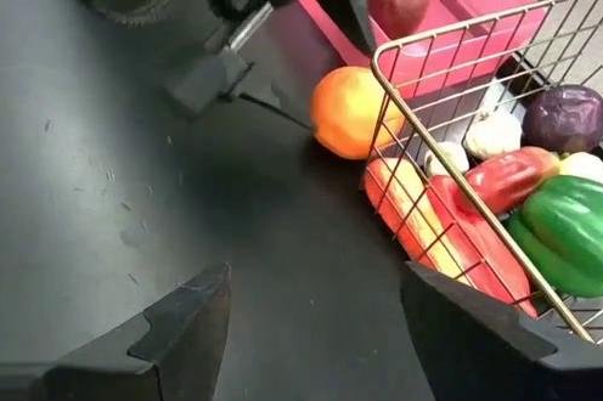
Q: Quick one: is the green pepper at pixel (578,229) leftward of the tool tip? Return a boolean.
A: False
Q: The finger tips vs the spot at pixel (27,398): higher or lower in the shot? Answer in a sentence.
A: In the shot, the finger tips appear higher than the spot at pixel (27,398).
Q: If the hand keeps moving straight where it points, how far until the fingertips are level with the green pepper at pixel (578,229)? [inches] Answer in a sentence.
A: Projected onto the approach axis, the distance from the fingertips to the green pepper at pixel (578,229) comes to 5.9in.
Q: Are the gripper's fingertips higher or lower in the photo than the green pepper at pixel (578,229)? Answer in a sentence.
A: The gripper's fingertips are lower in the photo.
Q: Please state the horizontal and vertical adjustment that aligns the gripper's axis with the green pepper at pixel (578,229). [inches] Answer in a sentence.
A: To center the green pepper at pixel (578,229) on the tool axis, the gripper moves 7.2in right and 1.8in down.
